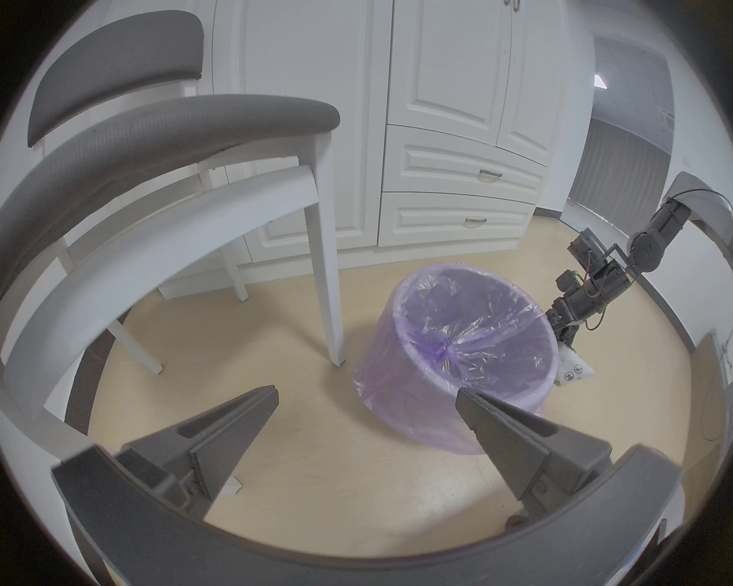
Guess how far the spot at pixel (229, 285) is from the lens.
59.6 cm
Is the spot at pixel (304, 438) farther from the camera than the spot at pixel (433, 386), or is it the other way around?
the spot at pixel (304, 438)
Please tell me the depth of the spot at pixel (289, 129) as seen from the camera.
10.4 cm
